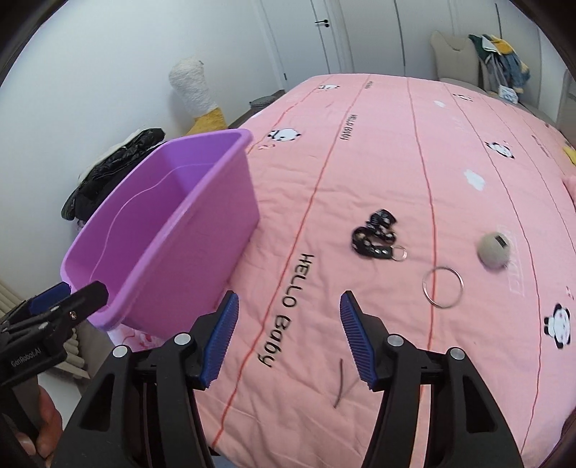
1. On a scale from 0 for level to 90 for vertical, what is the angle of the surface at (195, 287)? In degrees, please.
82°
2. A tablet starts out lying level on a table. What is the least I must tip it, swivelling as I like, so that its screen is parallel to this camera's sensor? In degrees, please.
41°
